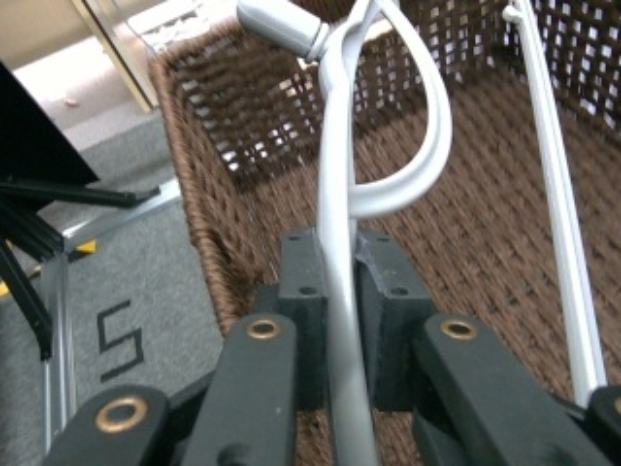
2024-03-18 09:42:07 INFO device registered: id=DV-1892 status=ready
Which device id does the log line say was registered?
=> The registered device id is DV-1892.
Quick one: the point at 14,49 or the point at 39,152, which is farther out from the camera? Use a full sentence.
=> Of the point at 39,152 and the point at 14,49, the one sitting further away is the point at 14,49.
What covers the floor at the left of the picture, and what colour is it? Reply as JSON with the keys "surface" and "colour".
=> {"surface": "carpet", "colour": "grey"}
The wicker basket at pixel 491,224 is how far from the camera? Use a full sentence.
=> The wicker basket at pixel 491,224 has a depth from the camera of 267 mm.
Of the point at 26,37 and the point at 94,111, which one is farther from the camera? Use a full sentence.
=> From the camera's viewpoint, the farther of the point at 94,111 and the point at 26,37 is the point at 94,111.
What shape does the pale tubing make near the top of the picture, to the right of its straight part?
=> It curves round into a rounded loop.
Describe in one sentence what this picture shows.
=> A dark gripper holds a pale, looped, tube-like object over a brown woven basket, with a grey floor and metal framing off to the left.
